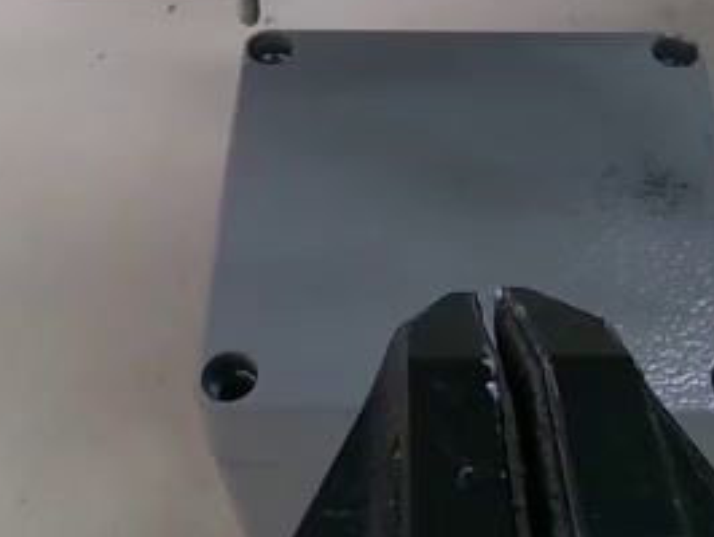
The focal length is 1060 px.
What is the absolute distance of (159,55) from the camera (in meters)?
0.256

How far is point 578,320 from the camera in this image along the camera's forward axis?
0.272 feet

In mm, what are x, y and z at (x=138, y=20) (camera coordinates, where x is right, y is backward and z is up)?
(-54, -263, 62)

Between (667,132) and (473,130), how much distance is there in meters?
0.028

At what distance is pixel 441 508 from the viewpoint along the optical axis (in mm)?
66

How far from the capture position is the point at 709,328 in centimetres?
13.8

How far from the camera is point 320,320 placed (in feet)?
0.455

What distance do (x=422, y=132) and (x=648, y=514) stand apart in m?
0.093

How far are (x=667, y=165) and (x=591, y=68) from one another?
19mm

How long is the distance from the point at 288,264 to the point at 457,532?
8.1 cm

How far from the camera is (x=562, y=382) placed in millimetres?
75

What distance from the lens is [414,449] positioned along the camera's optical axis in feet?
0.229

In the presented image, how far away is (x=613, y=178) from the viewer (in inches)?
5.85

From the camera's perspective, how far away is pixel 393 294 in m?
0.140

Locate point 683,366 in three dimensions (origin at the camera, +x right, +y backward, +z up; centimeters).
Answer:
(4.2, -13.5, -1.2)

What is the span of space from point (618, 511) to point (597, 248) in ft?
0.268

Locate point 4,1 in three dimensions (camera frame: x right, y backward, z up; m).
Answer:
(-0.090, -0.269, 0.068)
